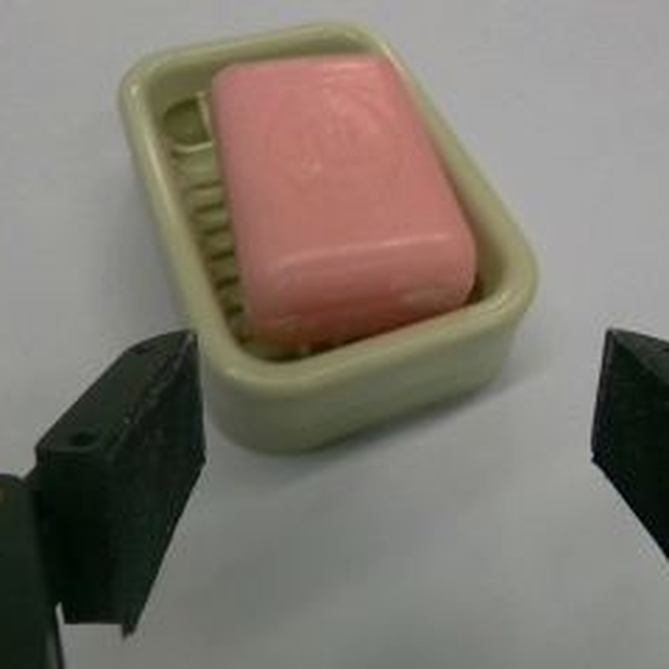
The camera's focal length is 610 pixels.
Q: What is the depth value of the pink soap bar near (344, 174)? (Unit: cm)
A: 14.0 centimeters
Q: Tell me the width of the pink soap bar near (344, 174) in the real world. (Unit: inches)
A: 2.0 inches
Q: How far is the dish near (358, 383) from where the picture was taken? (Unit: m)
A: 0.135 meters
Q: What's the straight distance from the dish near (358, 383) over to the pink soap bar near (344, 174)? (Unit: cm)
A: 4.8 centimeters
